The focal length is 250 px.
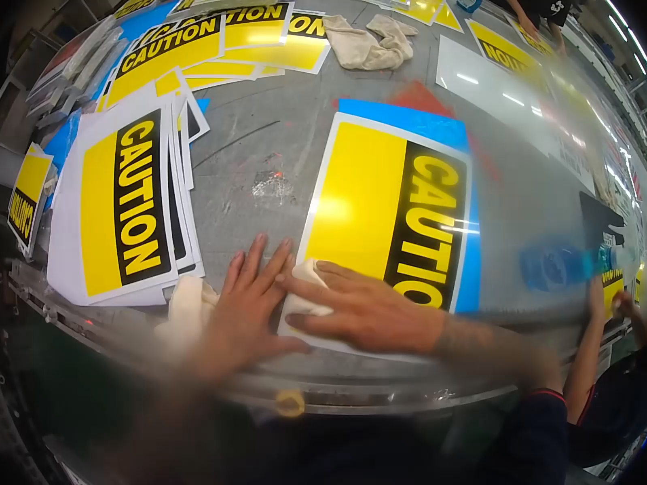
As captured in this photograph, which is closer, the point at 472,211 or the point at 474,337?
the point at 474,337

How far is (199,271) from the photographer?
327 mm

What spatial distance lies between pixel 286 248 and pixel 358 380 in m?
0.21

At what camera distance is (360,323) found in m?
0.26

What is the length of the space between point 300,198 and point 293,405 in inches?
11.21

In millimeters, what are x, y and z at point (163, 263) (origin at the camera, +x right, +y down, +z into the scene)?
(-246, 32, 325)

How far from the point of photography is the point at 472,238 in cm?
35.0

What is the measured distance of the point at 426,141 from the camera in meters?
0.37

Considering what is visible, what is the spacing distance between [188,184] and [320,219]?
21.9 centimetres

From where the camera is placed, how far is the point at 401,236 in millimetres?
343

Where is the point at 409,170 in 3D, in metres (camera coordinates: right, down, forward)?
(0.134, -0.112, 0.357)

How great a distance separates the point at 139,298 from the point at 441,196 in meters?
0.51

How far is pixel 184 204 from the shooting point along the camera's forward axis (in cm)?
34.0

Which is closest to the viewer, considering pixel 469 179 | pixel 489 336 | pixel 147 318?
pixel 489 336

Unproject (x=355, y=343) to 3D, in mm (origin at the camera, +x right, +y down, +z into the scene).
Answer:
(38, 116, 269)

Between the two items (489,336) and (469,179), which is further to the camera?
(469,179)

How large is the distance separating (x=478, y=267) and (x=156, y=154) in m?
0.58

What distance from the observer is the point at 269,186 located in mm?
355

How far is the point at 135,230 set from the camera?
1.074ft

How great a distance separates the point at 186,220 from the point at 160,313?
15.6cm

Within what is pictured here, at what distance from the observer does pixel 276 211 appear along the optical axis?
0.35m

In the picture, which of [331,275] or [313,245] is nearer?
[331,275]

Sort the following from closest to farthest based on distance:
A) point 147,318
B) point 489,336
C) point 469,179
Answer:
1. point 489,336
2. point 147,318
3. point 469,179
